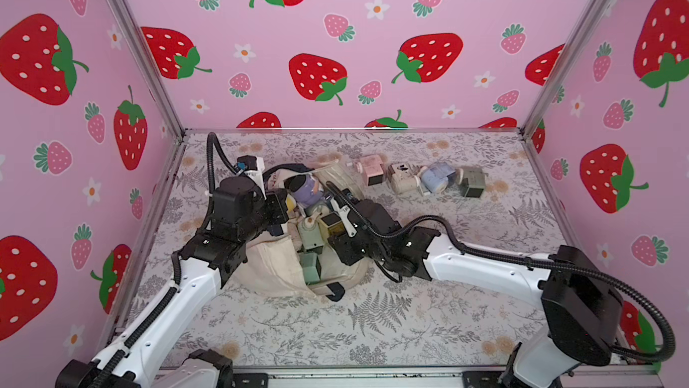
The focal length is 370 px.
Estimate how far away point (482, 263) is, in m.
0.527
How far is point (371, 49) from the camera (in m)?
1.047
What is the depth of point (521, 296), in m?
0.490
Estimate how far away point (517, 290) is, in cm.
49.1
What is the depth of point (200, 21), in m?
0.959
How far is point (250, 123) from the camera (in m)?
1.258
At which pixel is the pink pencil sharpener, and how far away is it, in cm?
(372, 164), 107.6 cm
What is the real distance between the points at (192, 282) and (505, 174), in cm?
96.0
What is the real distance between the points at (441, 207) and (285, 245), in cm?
51.1
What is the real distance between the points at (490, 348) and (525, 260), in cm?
42.4
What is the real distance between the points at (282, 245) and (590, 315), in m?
0.516
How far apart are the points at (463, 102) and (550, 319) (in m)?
0.852
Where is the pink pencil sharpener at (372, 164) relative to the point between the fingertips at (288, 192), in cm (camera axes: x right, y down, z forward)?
21.5, -6.3, 26.0
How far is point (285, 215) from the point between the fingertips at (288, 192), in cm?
10.8
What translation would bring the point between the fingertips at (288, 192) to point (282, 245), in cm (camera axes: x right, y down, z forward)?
-0.2, 10.4, -6.8
